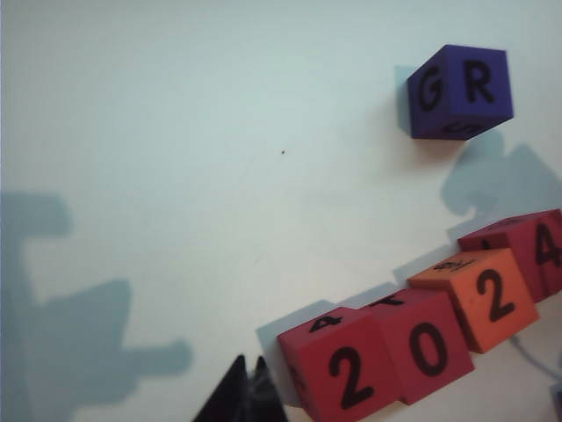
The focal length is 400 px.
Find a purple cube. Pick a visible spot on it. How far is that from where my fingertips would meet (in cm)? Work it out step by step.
Where the fingertips would meet: at (249, 371), depth: about 9.5 cm
Purple cube: at (459, 94), depth: about 27.3 cm
Ahead = object depth - fingertip depth = 27.3 - 9.5 = 17.8 cm
Right of the fingertips: about 12.6 cm
Down from the fingertips: about -11.8 cm
Total distance = sqrt(ahead^2 + right^2 + down^2) = sqrt(17.8^2 + 12.6^2 + (-11.8)^2) = 24.8 cm
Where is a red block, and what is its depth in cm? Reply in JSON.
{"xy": [424, 340], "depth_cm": 24.1}
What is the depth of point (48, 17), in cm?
26.1
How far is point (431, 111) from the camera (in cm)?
29.2
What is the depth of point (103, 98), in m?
0.26
